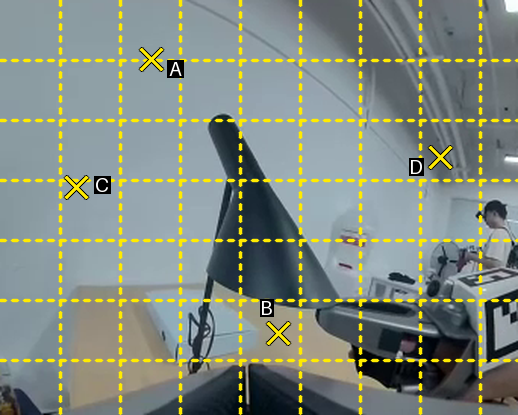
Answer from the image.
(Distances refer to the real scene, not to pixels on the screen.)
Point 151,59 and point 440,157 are 4.75 m apart.
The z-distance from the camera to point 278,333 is 0.67 m.
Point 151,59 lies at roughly 0.86 m from the camera.
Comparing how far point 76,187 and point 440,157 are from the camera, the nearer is point 76,187.
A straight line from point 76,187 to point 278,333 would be 0.90 m long.
